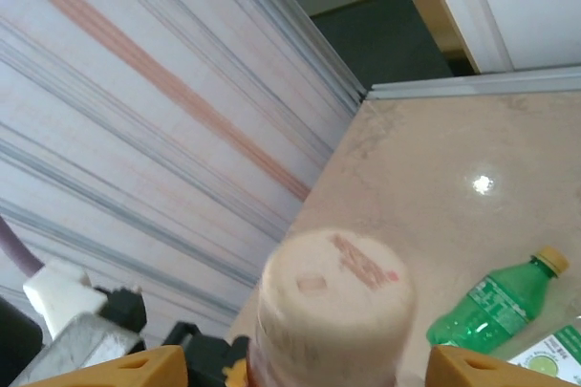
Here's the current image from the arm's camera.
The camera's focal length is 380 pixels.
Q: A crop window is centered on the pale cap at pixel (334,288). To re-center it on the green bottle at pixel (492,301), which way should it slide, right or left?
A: right
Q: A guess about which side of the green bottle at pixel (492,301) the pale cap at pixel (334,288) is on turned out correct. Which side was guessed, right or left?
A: left
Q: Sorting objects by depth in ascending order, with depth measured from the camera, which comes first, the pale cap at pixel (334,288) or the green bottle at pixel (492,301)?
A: the pale cap
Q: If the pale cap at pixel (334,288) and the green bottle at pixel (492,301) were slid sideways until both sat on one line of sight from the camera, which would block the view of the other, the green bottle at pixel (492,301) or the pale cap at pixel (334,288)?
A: the pale cap
